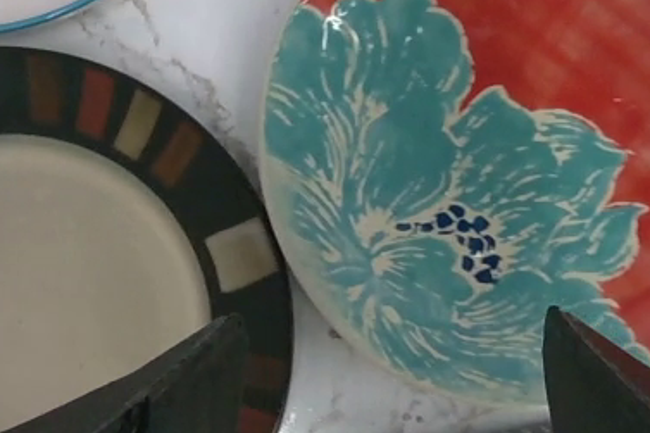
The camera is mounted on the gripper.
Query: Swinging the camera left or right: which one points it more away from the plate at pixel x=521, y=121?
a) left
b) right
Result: a
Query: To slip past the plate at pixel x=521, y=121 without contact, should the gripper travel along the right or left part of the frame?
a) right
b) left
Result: b
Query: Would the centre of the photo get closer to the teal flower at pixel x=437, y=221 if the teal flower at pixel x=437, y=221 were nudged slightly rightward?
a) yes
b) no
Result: b
